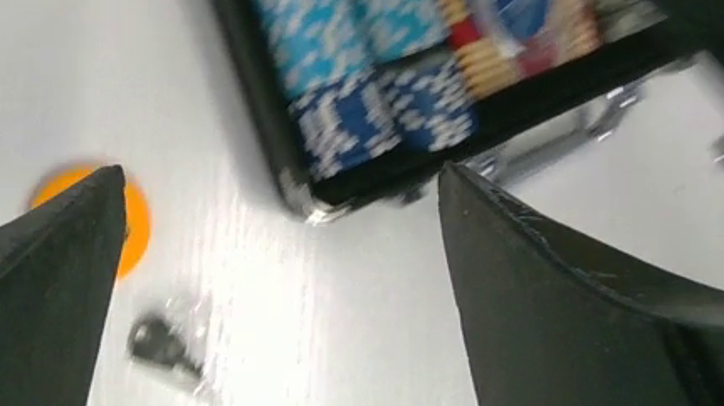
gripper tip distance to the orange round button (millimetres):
137
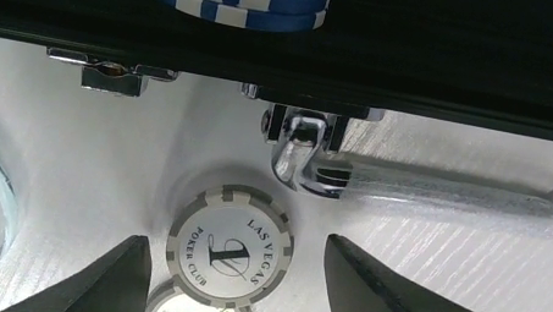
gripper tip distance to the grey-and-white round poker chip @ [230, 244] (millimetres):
8
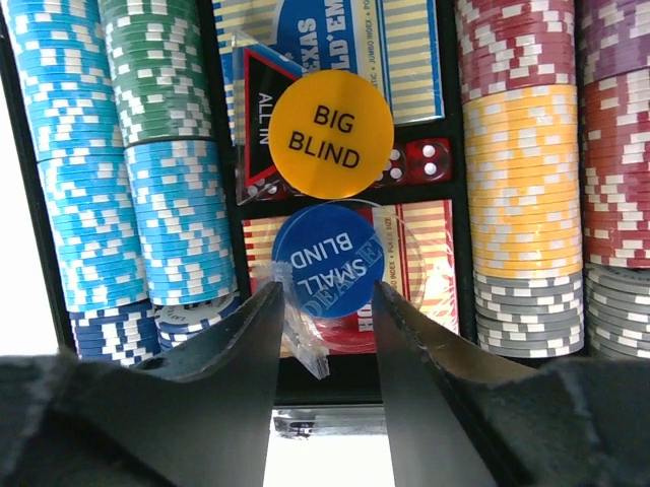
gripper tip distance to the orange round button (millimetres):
62
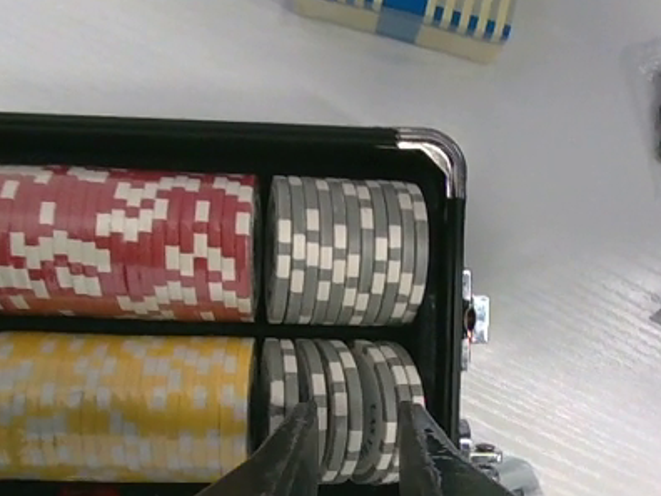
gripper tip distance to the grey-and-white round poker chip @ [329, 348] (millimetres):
29
